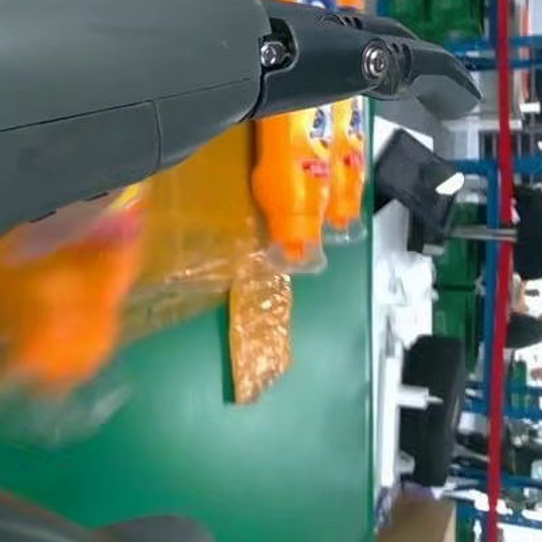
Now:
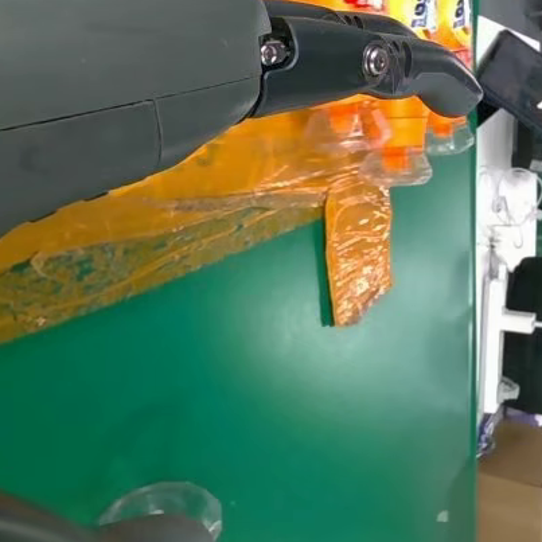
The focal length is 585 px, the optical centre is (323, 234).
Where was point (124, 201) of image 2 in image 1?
[44, 286]
